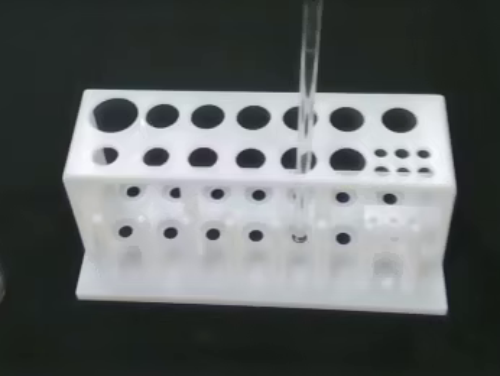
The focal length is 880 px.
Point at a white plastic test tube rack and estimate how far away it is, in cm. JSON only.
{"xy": [182, 181], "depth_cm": 51.5}
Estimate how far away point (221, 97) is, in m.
0.56
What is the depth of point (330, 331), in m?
0.54
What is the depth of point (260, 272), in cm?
55.9
